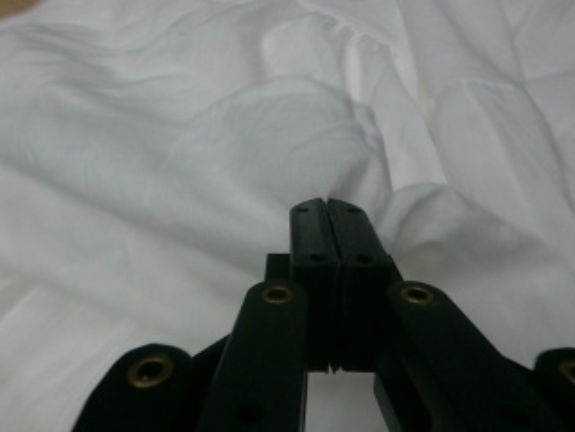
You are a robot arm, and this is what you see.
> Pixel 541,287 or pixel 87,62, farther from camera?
pixel 87,62
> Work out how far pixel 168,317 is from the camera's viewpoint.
0.196m
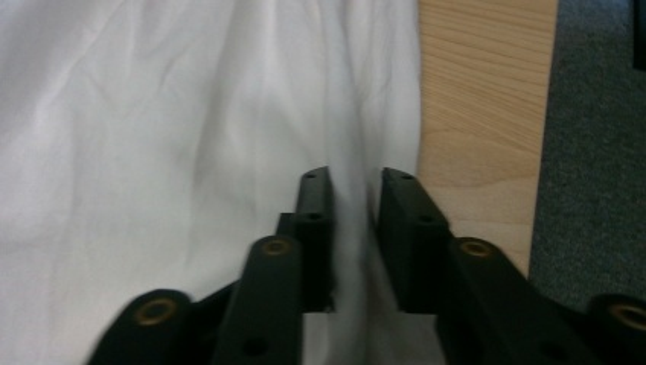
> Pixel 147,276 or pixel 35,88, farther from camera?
pixel 35,88
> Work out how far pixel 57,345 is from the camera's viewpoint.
0.094m
